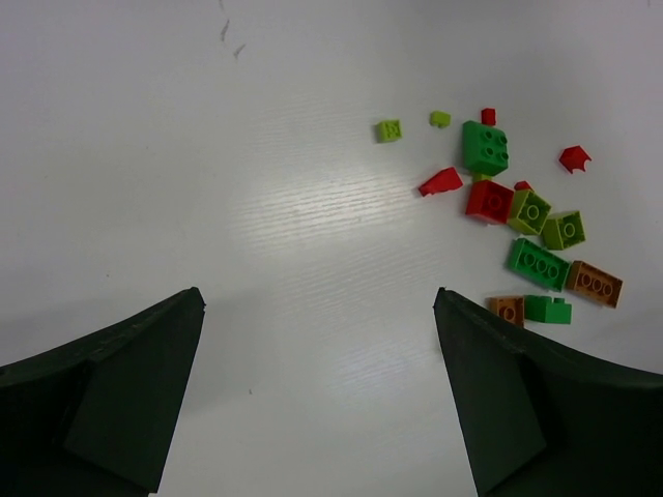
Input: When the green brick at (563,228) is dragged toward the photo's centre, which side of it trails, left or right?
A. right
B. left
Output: A.
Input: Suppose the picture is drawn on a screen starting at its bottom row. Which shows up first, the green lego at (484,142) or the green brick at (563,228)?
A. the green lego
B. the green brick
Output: B.
